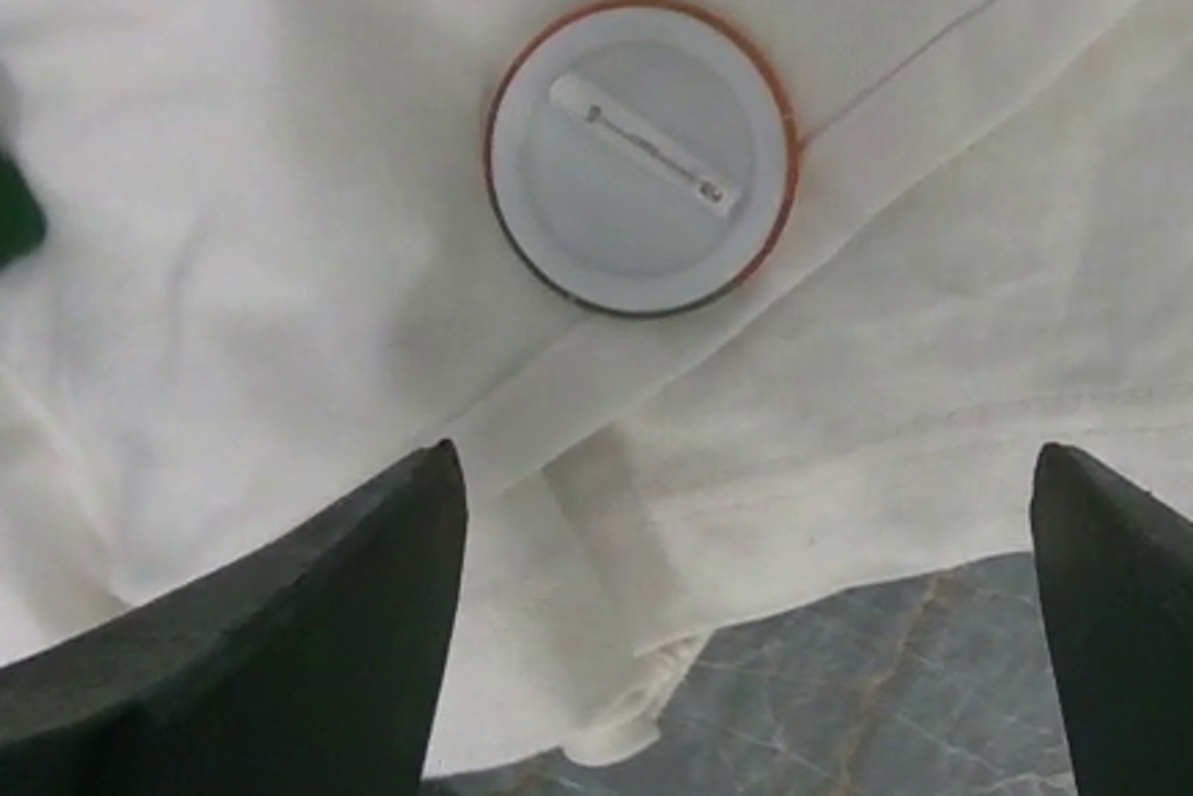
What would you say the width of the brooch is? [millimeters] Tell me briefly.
In reality, the brooch is 41 millimeters wide.

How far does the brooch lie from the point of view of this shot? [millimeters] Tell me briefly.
The depth at the brooch is 164 millimeters.

